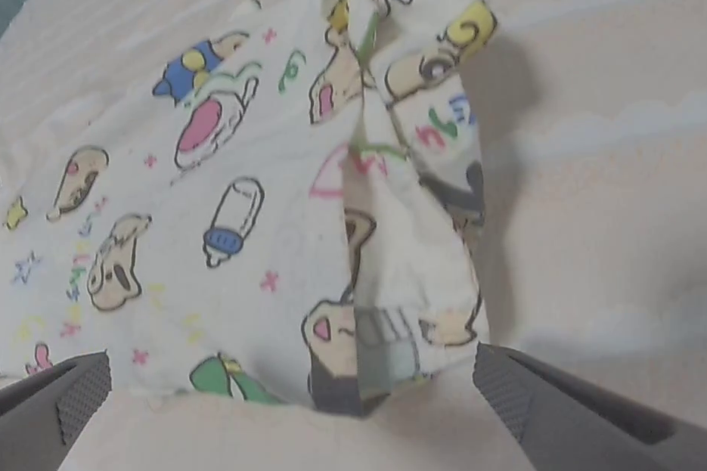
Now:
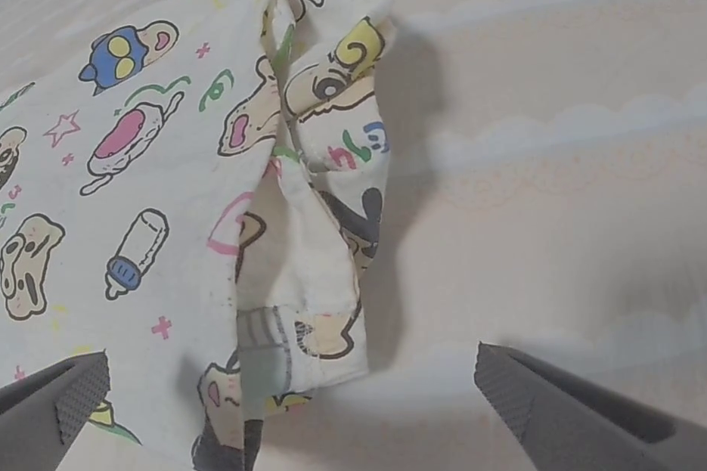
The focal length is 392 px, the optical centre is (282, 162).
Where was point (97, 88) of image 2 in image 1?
[175, 100]
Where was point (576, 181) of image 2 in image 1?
[639, 171]
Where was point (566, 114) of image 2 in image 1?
[627, 109]
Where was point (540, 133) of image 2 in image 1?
[604, 128]
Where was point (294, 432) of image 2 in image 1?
[396, 408]
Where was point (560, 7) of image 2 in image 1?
[615, 6]
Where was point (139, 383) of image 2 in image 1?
[255, 370]
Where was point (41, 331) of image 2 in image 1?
[148, 328]
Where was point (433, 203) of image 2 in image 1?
[512, 196]
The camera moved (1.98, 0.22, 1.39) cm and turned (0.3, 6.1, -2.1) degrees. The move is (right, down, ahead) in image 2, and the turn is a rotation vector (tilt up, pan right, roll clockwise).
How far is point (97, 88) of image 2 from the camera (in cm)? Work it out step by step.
Same point in image 1: (175, 100)
Lens distortion: too large to triangulate
Depth ≈ 19.9 cm
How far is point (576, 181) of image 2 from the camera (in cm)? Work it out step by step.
Same point in image 1: (639, 171)
Lens distortion: too large to triangulate
Depth ≈ 11.5 cm
